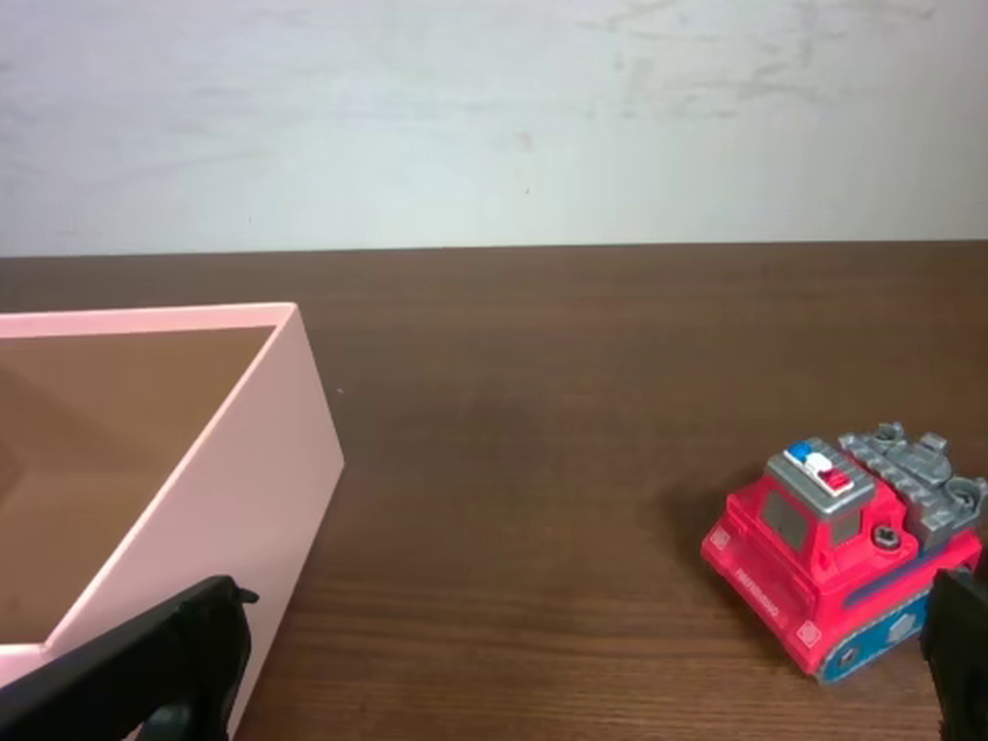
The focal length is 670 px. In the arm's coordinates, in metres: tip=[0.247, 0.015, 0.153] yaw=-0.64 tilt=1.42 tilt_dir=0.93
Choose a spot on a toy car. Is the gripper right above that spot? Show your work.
Toy car: at (832, 542)
Where the gripper would land: below the picture
Error right in the picture ≈ 0.090 m
Error up in the picture ≈ 0.104 m
Picture right, in the arm's axes = (cos(yaw), sin(yaw)) = (cos(-0.64), sin(-0.64)) = (0.802, -0.597)
Picture up, in the arm's axes = (-sin(yaw), cos(yaw)) = (0.597, 0.802)
Move = error right × picture right + error up × picture up = 0.090 × (0.802, -0.597) + 0.104 × (0.597, 0.802) = (0.134, 0.030) m
New position = tip + move = (0.247, 0.015) + (0.134, 0.030) = (0.381, 0.045) m
Distance to move = √(0.134² + 0.030²) = 0.137 m
Lined up (within 0.02 m)? 0.137 ≥ 0.02, so no
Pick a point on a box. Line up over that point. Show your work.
Box: at (128, 451)
Where the gripper would land: below the picture
Error right in the picture ≈ -0.251 m
Error up in the picture ≈ 0.222 m
Picture right, in the arm's axes = (cos(yaw), sin(yaw)) = (cos(-0.64), sin(-0.64)) = (0.802, -0.597)
Picture up, in the arm's axes = (-sin(yaw), cos(yaw)) = (0.597, 0.802)
Move = error right × picture right + error up × picture up = -0.251 × (0.802, -0.597) + 0.222 × (0.597, 0.802) = (-0.069, 0.328) m
New position = tip + move = (0.247, 0.015) + (-0.069, 0.328) = (0.178, 0.343) m
Distance to move = √((-0.069)² + 0.328²) = 0.335 m
Lined up before moving (within 0.02 m)? 0.335 ≥ 0.02, so no
